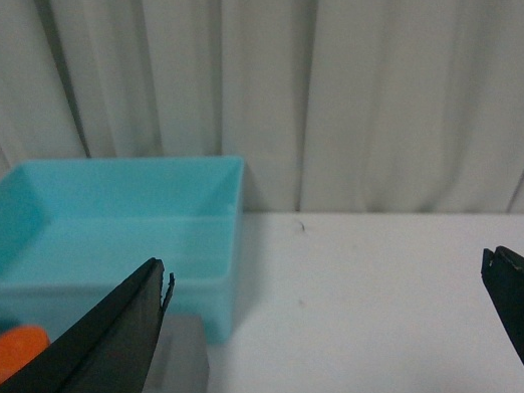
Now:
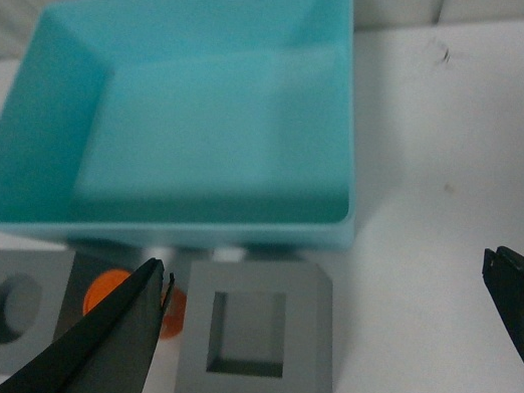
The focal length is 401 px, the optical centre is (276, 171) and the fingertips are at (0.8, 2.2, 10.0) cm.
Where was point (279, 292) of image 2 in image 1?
[168, 334]
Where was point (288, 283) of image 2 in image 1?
[176, 324]
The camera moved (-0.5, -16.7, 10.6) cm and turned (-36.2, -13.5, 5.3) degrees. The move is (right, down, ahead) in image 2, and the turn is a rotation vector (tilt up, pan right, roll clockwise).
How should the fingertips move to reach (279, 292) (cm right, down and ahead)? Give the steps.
Match in image 1: (168, 334)
Lens distortion: small
With the camera's turn undone = (168, 334) rotated by (36.2, 13.5, -5.3) degrees = (273, 73)
Disparity in y = 73 − 292 = -219 px
Pixels from centre = 73 − 171 = -98 px
Depth = (focal length × move down − pixels from centre × move ahead) / disparity = (401 × (-16.7) − (-98) × 10.6) / (-219) = (-6696.7 − (-1038.8)) / (-219) = -5657.9 / (-219) = 25.8 cm
Right of the camera = (x − centre x) × depth / focal length = (279 − 276) × 25.8 / 401 = 0.2 cm
Down from the camera = (y − centre y) × depth / focal length = (292 − 171) × 25.8 / 401 = 7.8 cm
Offset = (right, down, depth) − fingertips = (0.2, 7.8, 25.8) − (0.8, 2.2, 10.0) = (-0.6, 5.6, 15.8) cm
Between the fingers? no
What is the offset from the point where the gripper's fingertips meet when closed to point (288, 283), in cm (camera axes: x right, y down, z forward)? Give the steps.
Match in image 1: (176, 324)
Lens distortion: small
With the camera's turn undone = (176, 324) rotated by (36.2, 13.5, -5.3) degrees = (279, 64)
Disparity in y = 64 − 283 = -219 px
Pixels from centre = 64 − 171 = -107 px
Depth = (focal length × move down − pixels from centre × move ahead) / disparity = (401 × (-16.7) − (-107) × 10.6) / (-219) = (-6696.7 − (-1134.2)) / (-219) = -5562.5 / (-219) = 25.4 cm
Right of the camera = (x − centre x) × depth / focal length = (288 − 276) × 25.4 / 401 = 0.8 cm
Down from the camera = (y − centre y) × depth / focal length = (283 − 171) × 25.4 / 401 = 7.1 cm
Offset = (right, down, depth) − fingertips = (0.8, 7.1, 25.4) − (0.8, 2.2, 10.0) = (0.0, 4.9, 15.4) cm
Between the fingers? no
